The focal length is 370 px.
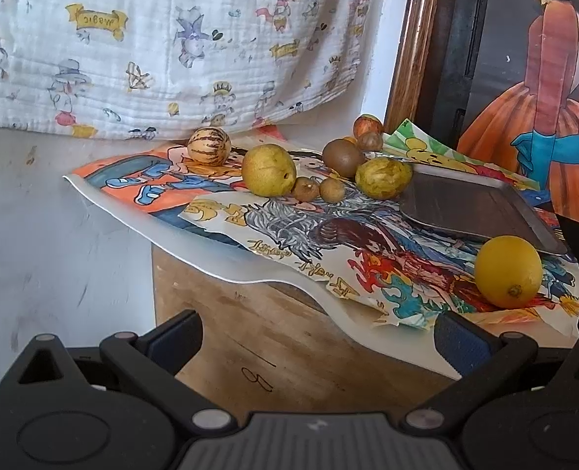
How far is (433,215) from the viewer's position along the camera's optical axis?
40.6 centimetres

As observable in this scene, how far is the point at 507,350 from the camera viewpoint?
7.9 cm

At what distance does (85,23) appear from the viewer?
0.265 metres

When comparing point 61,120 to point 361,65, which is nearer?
point 61,120

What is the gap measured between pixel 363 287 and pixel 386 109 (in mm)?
746

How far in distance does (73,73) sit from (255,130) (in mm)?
329

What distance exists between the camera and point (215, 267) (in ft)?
0.775

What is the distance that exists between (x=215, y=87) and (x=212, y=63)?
3.1 cm

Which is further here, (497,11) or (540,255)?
(497,11)

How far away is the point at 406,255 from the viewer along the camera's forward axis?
29.2cm

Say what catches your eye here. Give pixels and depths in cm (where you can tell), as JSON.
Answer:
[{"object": "wooden table", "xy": [266, 341]}, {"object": "brown round fruit", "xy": [370, 141]}, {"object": "cartoon posters", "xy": [295, 228], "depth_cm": 29.0}]

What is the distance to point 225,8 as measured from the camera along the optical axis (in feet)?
1.257

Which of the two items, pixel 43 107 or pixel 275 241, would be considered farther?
pixel 43 107

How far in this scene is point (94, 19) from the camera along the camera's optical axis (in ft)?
0.885

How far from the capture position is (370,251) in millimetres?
272

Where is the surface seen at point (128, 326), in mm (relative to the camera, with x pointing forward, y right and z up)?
(486, -237, -133)

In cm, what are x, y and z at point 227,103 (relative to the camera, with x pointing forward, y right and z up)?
(46.1, -8.6, 17.5)

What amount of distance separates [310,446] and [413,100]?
0.893m
